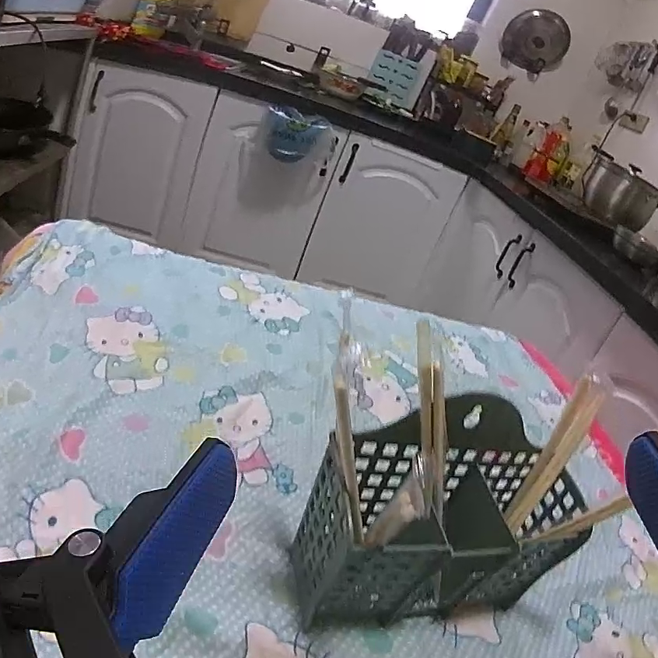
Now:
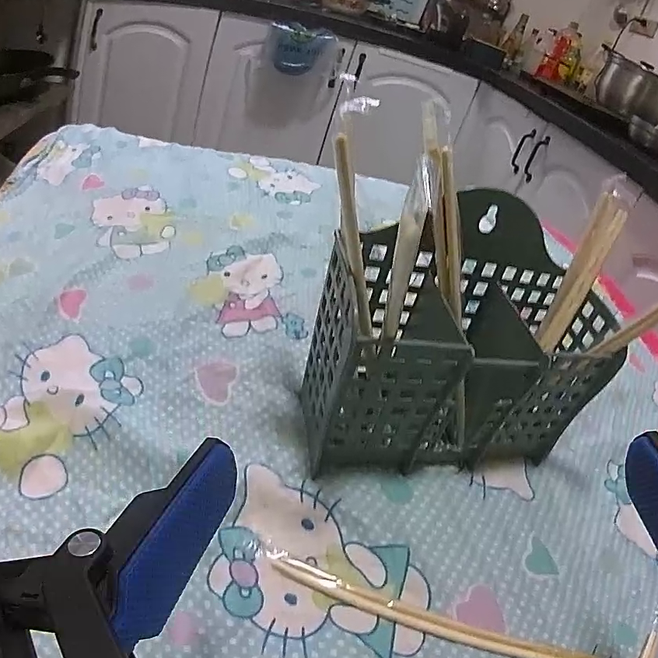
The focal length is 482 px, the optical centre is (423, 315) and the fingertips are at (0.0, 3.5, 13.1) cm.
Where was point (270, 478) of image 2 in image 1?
[267, 635]
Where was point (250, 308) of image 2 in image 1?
[242, 458]
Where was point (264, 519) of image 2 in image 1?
out of view
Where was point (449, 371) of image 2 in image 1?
[430, 563]
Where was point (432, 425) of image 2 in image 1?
[412, 595]
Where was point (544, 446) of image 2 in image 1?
[512, 597]
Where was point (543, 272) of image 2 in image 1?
[520, 452]
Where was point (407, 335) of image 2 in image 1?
[395, 542]
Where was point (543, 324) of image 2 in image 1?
[517, 495]
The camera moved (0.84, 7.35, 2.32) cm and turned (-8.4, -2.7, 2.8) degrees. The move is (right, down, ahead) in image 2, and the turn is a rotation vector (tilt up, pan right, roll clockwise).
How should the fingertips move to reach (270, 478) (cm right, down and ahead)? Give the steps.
Same point in image 1: (267, 635)
Lens distortion: too large to triangulate
Depth by eye ≈ 23.9 cm
Right of the camera ≈ -8.2 cm
Down from the camera ≈ 8.8 cm
From the fingertips = (right, down, depth) - fingertips = (-8.2, 8.8, 23.9) - (0.0, 3.5, 13.1) = (-8.2, 5.3, 10.8) cm
If I closed now, would that point be between the fingertips? no
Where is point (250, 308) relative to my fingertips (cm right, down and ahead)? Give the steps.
Same point in image 1: (242, 458)
Lens distortion: too large to triangulate
Depth by eye ≈ 35.1 cm
Right of the camera ≈ -13.2 cm
Down from the camera ≈ -0.6 cm
From the fingertips = (right, down, depth) - fingertips = (-13.2, -0.6, 35.1) - (0.0, 3.5, 13.1) = (-13.2, -4.1, 22.0) cm
If I closed now, would that point be between the fingertips? no
